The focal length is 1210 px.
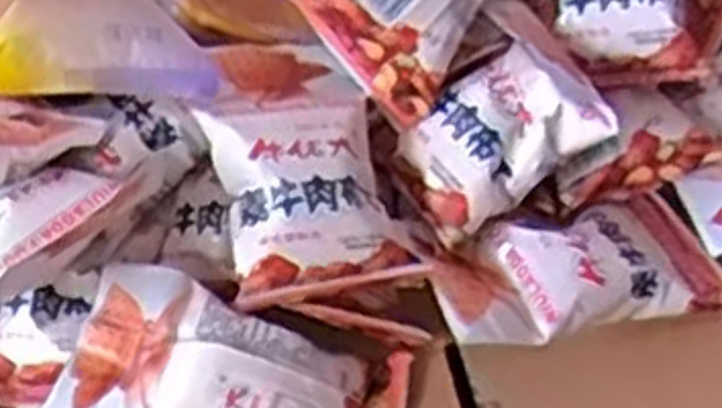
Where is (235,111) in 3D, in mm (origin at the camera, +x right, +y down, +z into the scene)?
(-52, -38, 498)

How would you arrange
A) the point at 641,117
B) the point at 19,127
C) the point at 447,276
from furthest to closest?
the point at 641,117 → the point at 447,276 → the point at 19,127

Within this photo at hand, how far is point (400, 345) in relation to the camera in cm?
51.2

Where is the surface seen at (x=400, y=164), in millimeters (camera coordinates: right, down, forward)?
(17, -17, 521)

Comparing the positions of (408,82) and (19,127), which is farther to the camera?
(408,82)

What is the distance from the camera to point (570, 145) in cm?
50.6

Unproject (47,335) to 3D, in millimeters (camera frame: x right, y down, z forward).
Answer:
(-129, 54, 494)

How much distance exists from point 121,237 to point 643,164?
0.753 feet

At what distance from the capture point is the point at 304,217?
0.468 m

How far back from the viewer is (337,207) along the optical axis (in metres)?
0.472

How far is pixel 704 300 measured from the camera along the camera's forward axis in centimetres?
52.4

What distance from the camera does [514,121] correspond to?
0.509 meters

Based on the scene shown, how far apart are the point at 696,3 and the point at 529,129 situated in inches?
4.67

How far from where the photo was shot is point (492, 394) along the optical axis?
0.510 m

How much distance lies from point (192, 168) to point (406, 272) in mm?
118

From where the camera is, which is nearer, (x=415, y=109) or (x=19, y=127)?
(x=19, y=127)

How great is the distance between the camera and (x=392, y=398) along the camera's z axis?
0.498 meters

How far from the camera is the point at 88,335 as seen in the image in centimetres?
49.0

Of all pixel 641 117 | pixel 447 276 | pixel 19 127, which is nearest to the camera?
pixel 19 127

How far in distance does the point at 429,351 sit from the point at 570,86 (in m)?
0.123

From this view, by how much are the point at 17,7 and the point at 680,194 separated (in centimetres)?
29.5

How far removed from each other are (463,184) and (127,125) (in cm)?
14.4

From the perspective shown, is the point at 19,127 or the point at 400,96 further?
the point at 400,96
